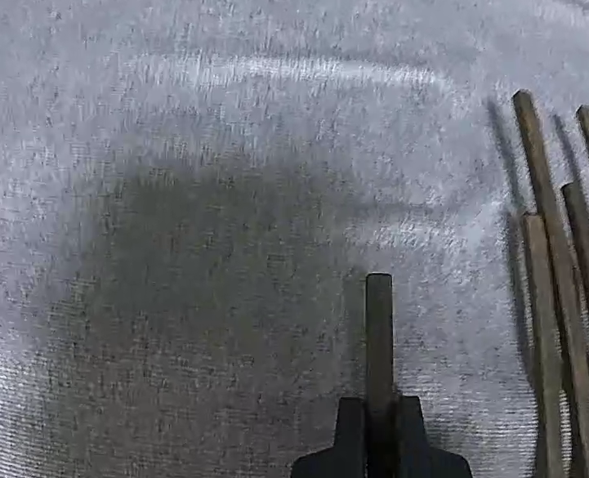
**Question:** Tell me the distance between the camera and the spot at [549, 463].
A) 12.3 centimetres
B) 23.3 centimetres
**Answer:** A)

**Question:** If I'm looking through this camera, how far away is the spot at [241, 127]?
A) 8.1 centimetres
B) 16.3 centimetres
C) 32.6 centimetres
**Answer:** B)

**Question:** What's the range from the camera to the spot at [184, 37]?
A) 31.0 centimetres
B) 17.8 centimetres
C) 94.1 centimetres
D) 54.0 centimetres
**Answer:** B)

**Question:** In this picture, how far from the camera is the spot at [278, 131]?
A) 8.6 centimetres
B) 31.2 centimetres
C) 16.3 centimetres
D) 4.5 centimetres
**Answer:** C)

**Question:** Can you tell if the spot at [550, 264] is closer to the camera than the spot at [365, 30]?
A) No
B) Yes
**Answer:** B)

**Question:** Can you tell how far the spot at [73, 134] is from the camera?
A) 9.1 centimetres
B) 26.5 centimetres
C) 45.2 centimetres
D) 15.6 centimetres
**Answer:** D)

